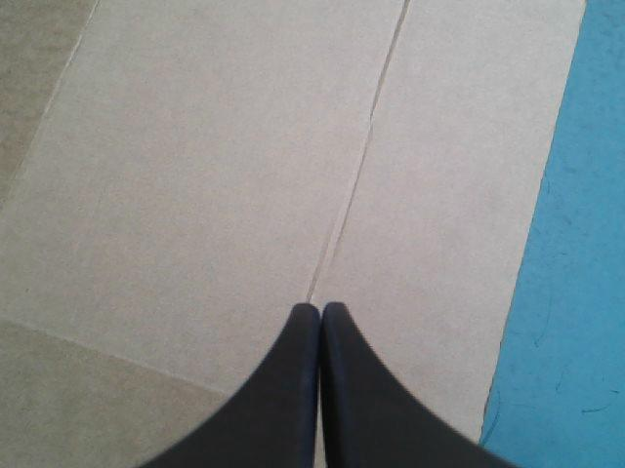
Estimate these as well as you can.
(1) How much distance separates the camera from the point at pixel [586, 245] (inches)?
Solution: 10.4in.
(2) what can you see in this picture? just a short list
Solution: beige creased sheet, blue surface, dark pointed gripper tip
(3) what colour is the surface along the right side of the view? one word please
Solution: blue
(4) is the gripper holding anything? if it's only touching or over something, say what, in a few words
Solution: not holding anything, just over a beige sheet
